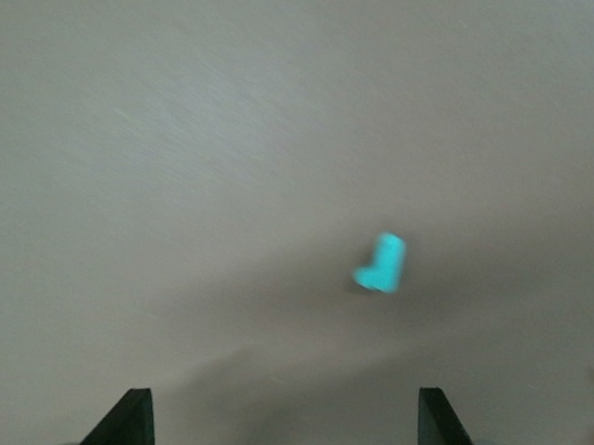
Measured from the camera, pixel x=413, y=150 is 20 centimetres away.
The camera sees pixel x=86, y=76 at a depth of 20 centimetres.
Measured in 3D, the distance from pixel x=66, y=430 to pixel x=4, y=424 is 3 centimetres.
The distance from the camera to pixel x=66, y=430 is 21 centimetres.
The actual distance between pixel x=50, y=159 and pixel x=413, y=150 is close to 16 centimetres.
Measured from the camera, pixel x=532, y=255 is 21 centimetres away.
Measured from the camera, pixel x=4, y=424 is 21 centimetres away.
